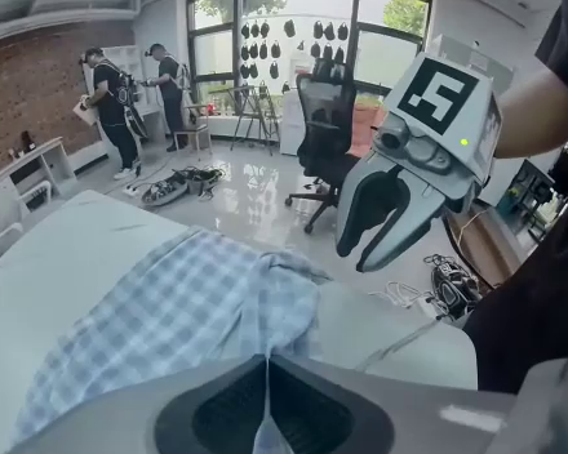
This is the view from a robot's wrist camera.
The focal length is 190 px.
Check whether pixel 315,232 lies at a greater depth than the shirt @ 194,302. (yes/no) yes
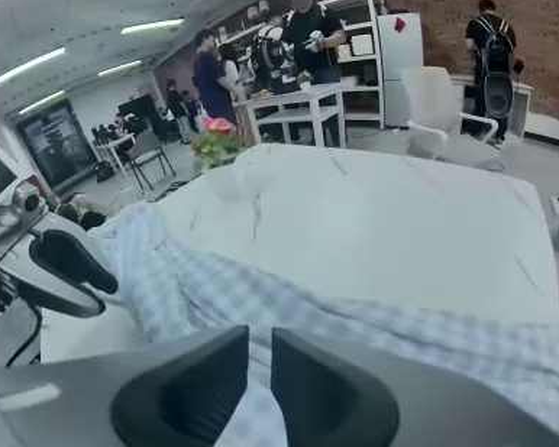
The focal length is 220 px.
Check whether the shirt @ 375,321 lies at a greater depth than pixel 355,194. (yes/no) no
